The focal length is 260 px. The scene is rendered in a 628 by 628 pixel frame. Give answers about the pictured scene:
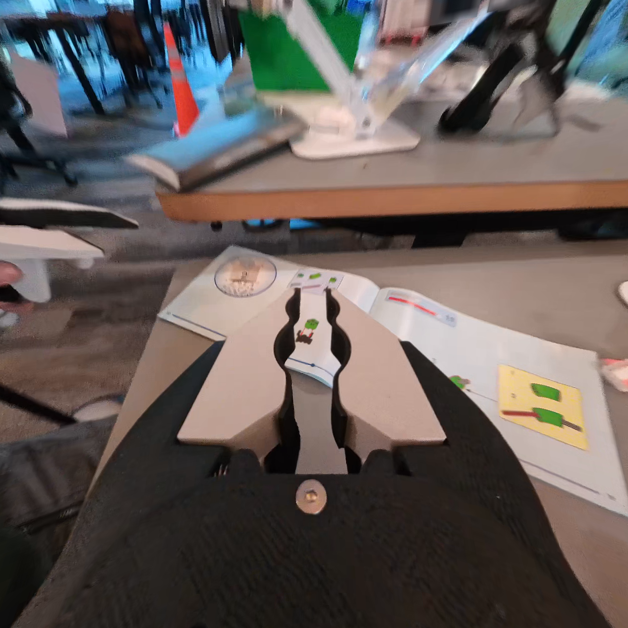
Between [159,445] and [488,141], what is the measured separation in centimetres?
47.4

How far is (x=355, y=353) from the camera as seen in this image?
3.54 inches

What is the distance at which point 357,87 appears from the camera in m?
0.303

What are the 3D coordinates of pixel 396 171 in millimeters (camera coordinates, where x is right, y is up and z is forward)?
(92, 160, 295)

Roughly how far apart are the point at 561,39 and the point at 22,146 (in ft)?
17.010

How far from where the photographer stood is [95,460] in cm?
27.4

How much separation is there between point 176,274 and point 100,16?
4062 mm

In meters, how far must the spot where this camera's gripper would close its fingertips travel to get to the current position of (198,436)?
0.103

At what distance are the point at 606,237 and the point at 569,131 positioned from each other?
0.525 feet

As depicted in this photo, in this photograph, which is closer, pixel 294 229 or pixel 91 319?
pixel 91 319

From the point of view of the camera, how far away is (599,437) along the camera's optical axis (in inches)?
7.57

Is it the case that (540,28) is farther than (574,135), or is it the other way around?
(574,135)

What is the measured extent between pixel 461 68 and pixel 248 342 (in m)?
0.924

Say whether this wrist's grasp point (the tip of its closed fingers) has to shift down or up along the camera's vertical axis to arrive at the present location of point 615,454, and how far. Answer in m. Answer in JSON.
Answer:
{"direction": "down", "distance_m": 0.112}

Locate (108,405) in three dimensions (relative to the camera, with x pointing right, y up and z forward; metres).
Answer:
(-0.683, -0.304, 0.877)

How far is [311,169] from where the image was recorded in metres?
0.298

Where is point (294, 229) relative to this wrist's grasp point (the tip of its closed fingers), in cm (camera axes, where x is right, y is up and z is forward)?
(-11.2, 48.7, 139.9)

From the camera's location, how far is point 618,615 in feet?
0.452

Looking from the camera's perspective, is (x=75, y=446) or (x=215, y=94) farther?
(x=215, y=94)

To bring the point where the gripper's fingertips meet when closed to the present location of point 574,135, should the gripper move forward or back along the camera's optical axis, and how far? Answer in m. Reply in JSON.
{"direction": "forward", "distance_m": 0.213}

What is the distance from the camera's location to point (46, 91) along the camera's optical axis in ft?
6.731

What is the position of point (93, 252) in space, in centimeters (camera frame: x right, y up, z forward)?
(-16.2, 4.5, 19.3)

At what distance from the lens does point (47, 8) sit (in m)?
2.323

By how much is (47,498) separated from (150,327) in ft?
3.183

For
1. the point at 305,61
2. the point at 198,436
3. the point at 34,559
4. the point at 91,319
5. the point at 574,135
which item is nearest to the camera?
the point at 198,436

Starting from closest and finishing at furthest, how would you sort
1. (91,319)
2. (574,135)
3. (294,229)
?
(574,135) → (91,319) → (294,229)

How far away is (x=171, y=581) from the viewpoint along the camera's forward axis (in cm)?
4.1
